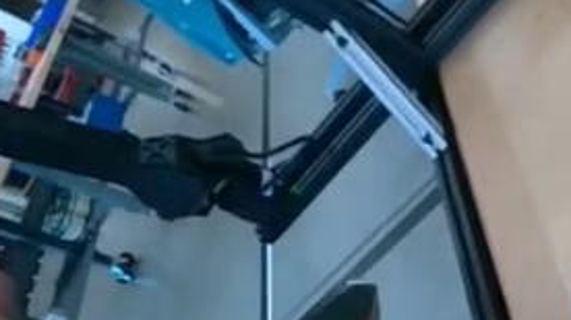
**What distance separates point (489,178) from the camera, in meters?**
0.500 m

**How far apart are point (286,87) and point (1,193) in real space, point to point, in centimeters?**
174.1 cm

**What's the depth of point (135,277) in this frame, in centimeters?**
462.3 cm

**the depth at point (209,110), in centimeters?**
467.0 cm

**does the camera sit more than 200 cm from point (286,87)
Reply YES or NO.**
YES

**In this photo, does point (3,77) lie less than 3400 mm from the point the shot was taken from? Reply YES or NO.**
NO

